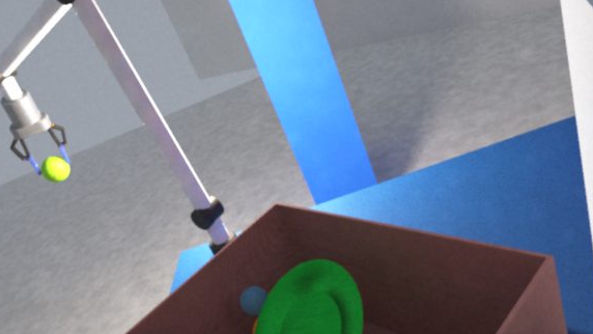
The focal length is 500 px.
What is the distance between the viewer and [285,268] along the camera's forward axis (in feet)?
2.605

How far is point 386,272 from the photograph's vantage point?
67.5 cm

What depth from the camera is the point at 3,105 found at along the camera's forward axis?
3.869 ft

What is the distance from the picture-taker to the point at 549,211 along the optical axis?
2.860 ft

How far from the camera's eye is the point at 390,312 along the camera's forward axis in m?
0.726

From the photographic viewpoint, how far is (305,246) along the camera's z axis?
2.571 feet

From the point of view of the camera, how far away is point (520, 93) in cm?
267.0

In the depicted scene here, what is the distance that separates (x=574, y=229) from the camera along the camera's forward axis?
0.814 meters
